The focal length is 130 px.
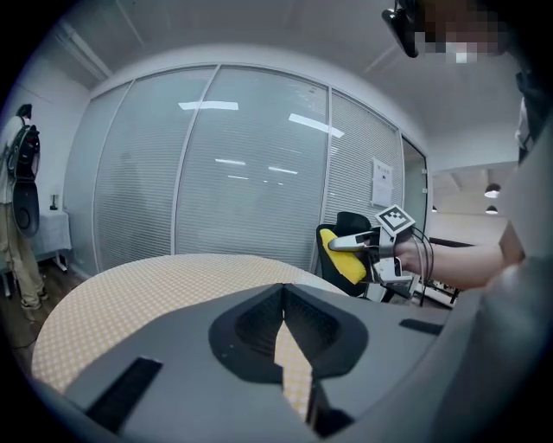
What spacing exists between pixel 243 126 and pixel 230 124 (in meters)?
0.100

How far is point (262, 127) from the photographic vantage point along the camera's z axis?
84.8cm

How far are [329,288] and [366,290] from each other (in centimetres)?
86.7

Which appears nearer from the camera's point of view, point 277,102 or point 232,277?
point 232,277

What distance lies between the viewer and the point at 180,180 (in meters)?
0.768

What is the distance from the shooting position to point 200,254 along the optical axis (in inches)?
27.33

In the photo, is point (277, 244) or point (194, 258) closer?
point (194, 258)

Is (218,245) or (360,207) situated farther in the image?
(360,207)

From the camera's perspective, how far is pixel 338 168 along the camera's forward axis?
3.240 ft

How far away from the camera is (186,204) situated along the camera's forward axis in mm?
795

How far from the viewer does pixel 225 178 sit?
83.6 cm

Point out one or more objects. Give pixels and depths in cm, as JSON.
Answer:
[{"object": "cob", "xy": [343, 259], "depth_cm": 26.4}]

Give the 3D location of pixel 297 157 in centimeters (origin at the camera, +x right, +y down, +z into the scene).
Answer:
(14.6, -47.3, 91.8)

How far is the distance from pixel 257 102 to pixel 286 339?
1.364m

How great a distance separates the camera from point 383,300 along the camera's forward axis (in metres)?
0.727

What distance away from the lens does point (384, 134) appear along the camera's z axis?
1.081m

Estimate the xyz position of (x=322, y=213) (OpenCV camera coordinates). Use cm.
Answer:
(34.5, -6.0, 98.0)

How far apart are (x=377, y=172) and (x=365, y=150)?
23.9 cm
